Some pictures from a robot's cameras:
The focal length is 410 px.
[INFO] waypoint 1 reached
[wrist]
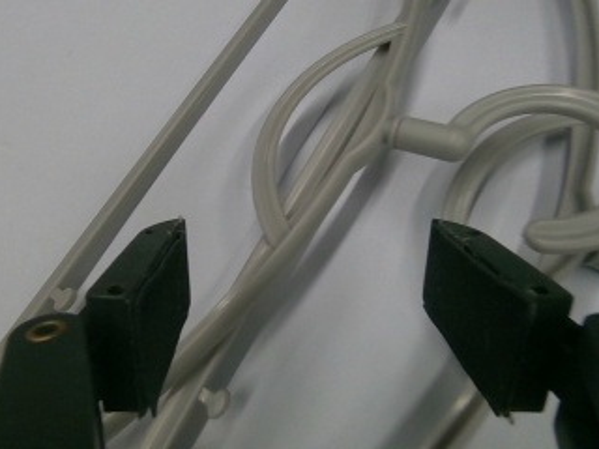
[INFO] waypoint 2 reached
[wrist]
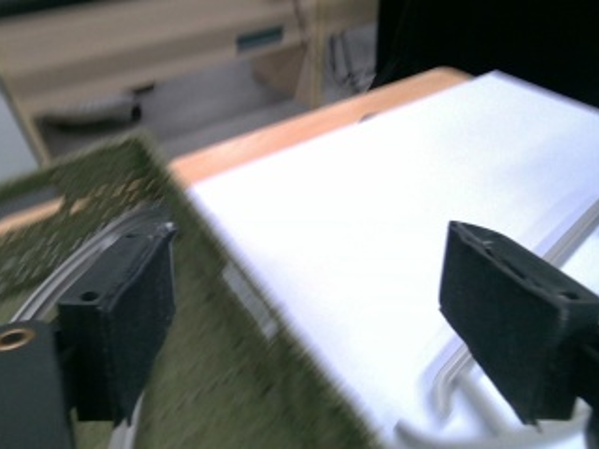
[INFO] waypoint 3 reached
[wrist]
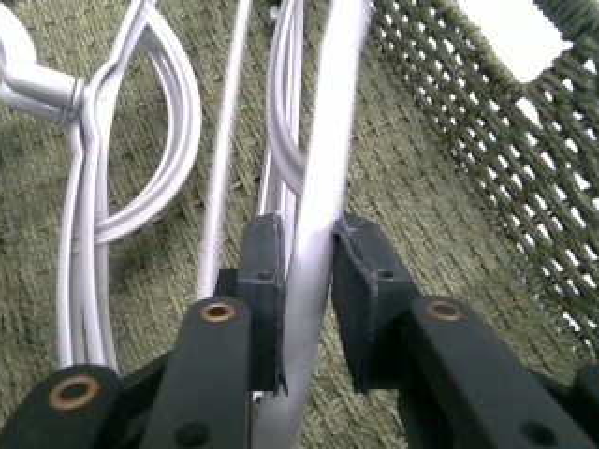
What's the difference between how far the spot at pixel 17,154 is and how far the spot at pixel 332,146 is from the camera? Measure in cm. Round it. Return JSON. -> {"answer_cm": 12}
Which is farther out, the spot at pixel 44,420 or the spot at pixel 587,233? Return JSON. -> {"answer": "spot at pixel 587,233"}
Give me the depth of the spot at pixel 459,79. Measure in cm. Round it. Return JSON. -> {"answer_cm": 22}
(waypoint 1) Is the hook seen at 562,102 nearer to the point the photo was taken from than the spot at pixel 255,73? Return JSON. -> {"answer": true}
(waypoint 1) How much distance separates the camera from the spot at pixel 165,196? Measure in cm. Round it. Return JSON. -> {"answer_cm": 18}
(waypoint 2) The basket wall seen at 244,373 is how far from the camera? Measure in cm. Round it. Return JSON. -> {"answer_cm": 30}
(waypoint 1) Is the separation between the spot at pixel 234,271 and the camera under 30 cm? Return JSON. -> {"answer": true}
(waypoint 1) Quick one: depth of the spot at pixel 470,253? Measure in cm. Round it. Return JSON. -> {"answer_cm": 9}
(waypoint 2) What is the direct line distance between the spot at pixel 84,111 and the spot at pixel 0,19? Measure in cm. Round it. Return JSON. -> {"answer_cm": 80}
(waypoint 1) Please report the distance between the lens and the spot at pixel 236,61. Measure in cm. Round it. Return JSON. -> {"answer_cm": 22}
